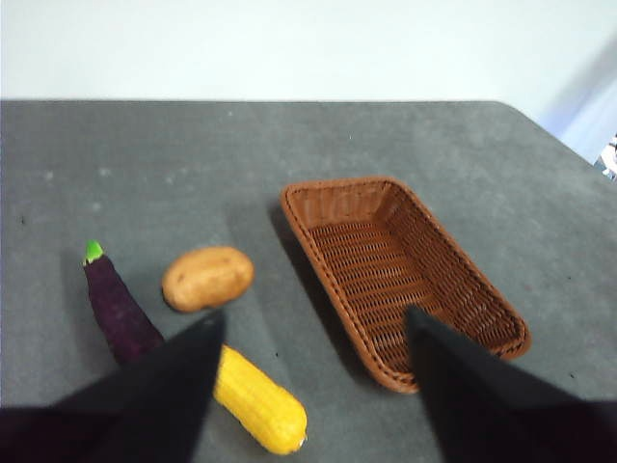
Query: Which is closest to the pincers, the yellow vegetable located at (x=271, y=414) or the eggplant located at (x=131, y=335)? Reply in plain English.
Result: Closer one's the yellow vegetable.
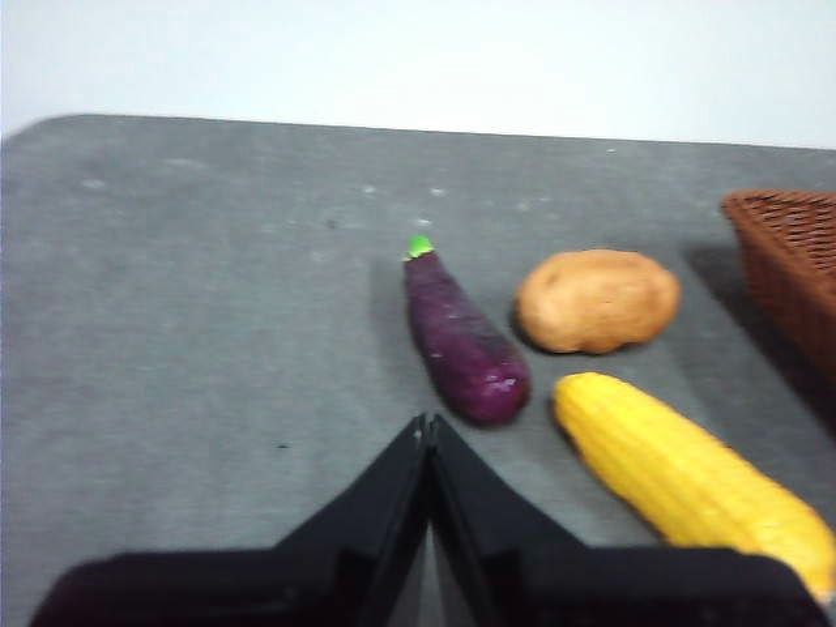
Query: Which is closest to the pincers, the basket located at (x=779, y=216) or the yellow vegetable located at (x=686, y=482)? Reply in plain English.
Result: Closer one's the yellow vegetable.
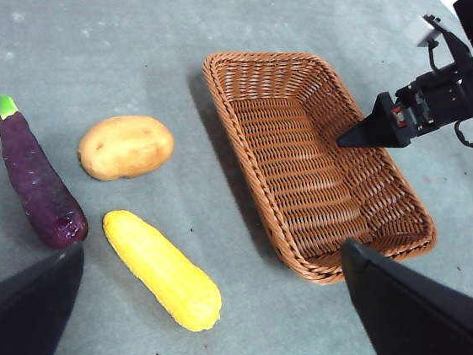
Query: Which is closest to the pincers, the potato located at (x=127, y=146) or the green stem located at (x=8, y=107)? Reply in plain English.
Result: Closer one's the potato.
